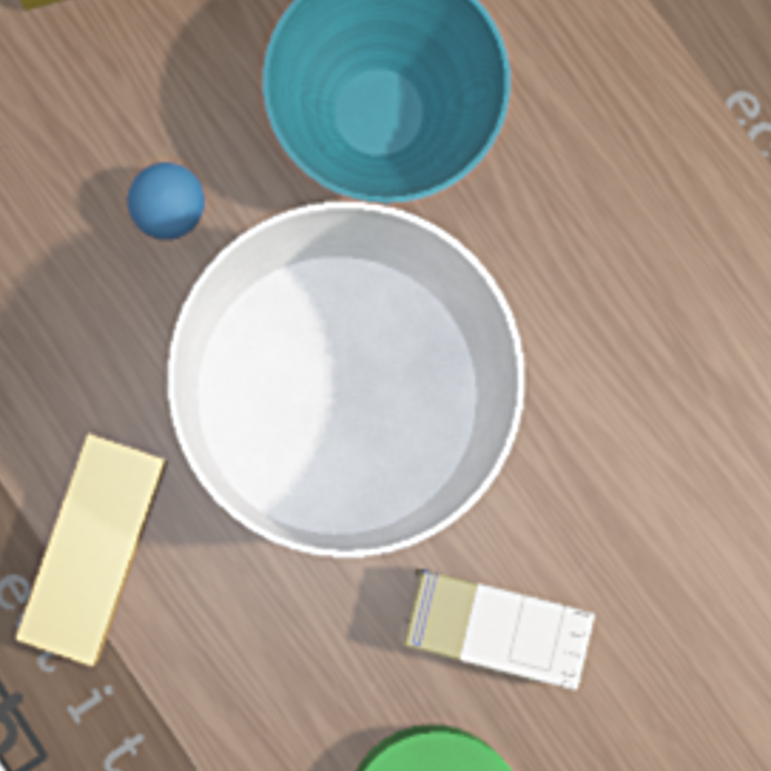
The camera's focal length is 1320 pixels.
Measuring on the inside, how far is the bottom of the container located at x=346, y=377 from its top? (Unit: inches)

2.5 in

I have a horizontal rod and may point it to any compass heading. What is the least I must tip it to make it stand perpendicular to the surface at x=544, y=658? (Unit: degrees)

90 deg

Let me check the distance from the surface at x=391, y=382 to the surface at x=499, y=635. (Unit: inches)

3.9 in

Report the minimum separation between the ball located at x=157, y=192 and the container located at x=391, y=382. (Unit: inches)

1.1 in

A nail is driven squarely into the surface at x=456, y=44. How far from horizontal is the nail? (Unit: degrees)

34 deg

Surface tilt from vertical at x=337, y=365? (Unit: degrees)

90 deg

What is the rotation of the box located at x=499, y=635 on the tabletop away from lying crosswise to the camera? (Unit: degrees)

14 deg

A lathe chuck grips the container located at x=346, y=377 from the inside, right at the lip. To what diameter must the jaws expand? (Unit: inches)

4.3 in

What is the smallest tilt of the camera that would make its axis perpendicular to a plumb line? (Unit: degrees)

83 deg

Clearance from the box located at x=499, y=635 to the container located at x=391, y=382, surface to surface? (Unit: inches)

0.6 in

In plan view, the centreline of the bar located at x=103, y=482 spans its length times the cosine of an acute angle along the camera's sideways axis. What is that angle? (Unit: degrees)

72 deg

